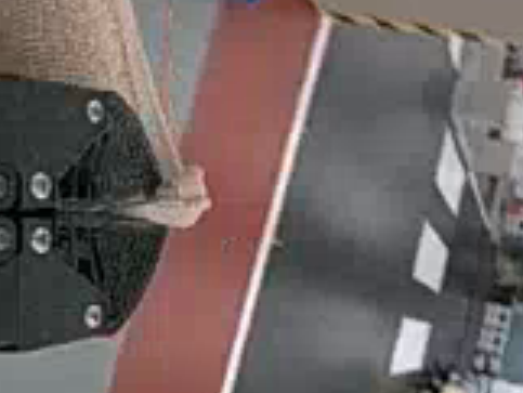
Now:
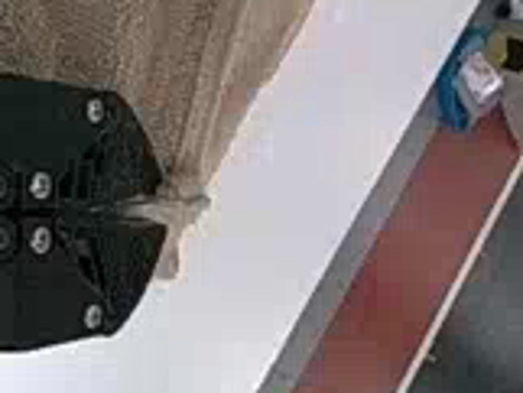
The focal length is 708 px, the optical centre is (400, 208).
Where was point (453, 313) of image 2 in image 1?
[290, 195]
